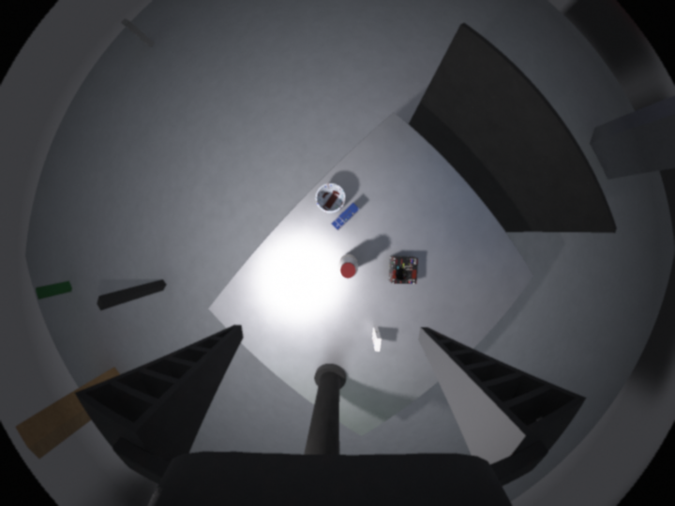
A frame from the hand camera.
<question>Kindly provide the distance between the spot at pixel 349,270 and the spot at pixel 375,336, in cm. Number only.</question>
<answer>20.4</answer>
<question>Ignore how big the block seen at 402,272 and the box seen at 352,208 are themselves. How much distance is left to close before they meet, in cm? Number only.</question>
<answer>13.4</answer>
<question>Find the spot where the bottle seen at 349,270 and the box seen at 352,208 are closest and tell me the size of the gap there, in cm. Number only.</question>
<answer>6.1</answer>
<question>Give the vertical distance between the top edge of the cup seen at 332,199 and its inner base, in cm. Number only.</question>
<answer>6.8</answer>
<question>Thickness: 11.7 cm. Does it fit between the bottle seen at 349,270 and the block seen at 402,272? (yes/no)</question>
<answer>no</answer>
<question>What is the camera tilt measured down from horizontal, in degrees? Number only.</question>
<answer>85</answer>
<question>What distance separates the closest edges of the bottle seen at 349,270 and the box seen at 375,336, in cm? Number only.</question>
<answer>16.0</answer>
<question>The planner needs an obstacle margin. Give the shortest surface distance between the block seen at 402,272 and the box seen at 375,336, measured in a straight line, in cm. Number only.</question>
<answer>12.7</answer>
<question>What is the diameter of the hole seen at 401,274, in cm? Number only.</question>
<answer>3.0</answer>
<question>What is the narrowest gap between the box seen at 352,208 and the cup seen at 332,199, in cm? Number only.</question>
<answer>0.8</answer>
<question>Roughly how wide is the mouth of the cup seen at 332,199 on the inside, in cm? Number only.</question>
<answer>6.0</answer>
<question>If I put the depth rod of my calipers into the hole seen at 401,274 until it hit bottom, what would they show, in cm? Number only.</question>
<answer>4.4</answer>
